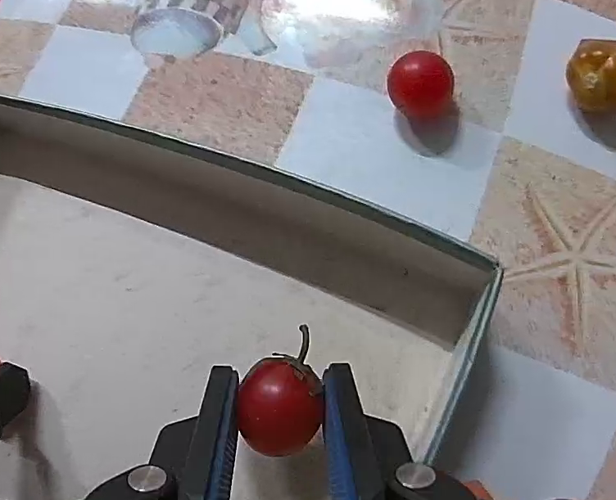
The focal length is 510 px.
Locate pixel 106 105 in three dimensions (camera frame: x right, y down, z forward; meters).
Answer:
(-0.079, -0.058, 0.182)

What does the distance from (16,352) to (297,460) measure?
0.359ft

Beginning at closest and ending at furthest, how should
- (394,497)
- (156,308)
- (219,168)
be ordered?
(394,497), (219,168), (156,308)

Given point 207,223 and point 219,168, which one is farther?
point 207,223

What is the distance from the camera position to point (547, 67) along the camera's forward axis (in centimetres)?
15.1

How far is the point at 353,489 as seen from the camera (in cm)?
7.5

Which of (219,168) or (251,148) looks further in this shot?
(251,148)

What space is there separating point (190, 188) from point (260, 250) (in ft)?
0.107

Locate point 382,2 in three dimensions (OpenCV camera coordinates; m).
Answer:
(0.028, -0.091, 0.168)

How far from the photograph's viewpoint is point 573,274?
0.137m

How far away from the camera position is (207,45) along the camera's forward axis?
0.179 metres

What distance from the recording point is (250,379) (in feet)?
0.369

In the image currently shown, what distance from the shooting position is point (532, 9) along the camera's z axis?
15.7 cm

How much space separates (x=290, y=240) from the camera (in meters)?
0.152

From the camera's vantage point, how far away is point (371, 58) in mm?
164

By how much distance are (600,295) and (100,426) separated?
16.3 cm

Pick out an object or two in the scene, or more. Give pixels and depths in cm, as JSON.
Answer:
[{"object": "stem", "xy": [305, 341], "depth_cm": 13.7}, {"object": "shallow white box", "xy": [92, 131], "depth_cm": 14.6}, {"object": "yellow-brown fruit", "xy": [601, 74], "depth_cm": 12.9}]

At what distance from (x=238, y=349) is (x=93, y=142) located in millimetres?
85
